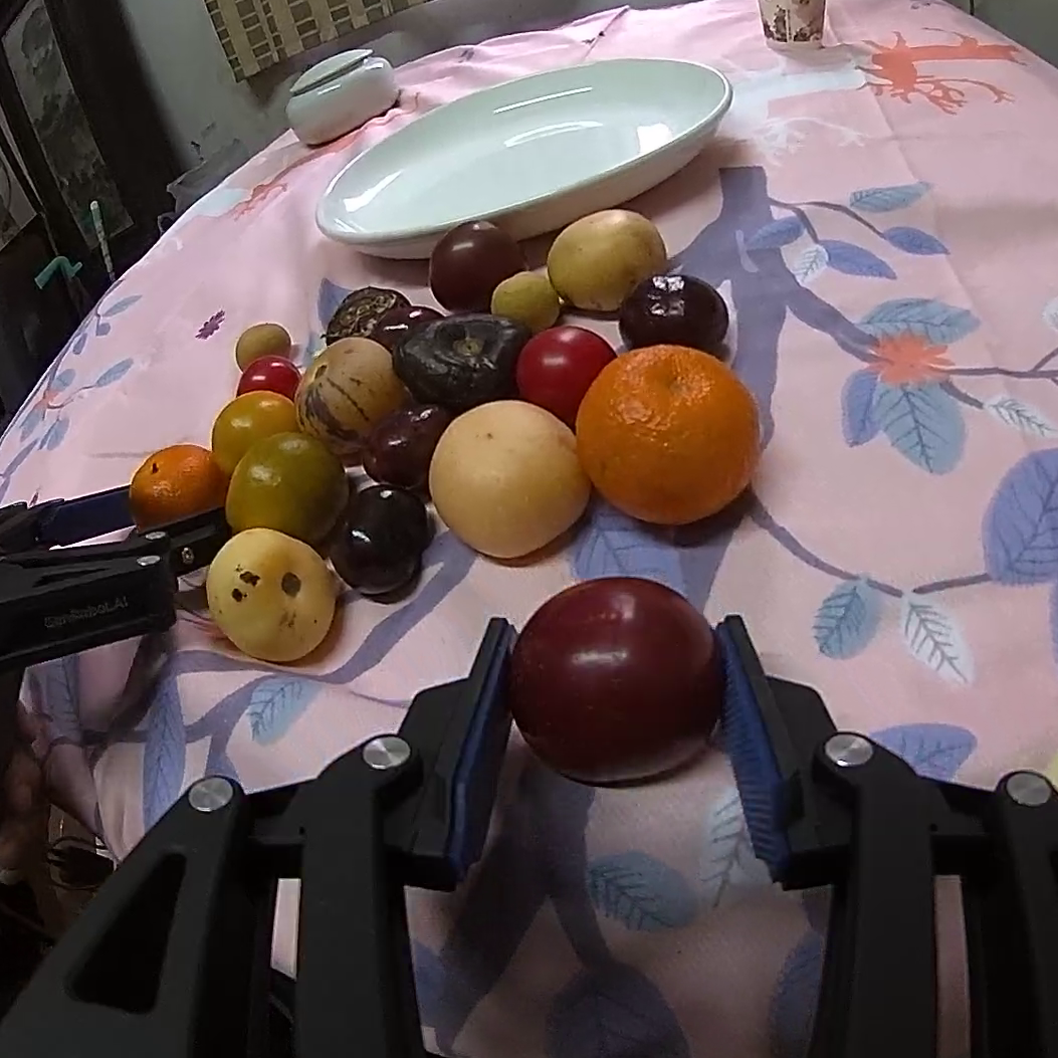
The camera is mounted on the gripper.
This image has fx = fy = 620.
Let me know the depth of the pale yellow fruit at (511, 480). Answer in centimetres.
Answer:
15.3 centimetres
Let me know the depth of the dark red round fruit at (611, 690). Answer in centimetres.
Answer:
9.3 centimetres
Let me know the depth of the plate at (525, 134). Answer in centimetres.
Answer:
37.8 centimetres
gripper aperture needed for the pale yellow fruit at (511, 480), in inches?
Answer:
1.6 inches
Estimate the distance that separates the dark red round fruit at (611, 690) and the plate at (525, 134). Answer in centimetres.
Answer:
39.9 centimetres
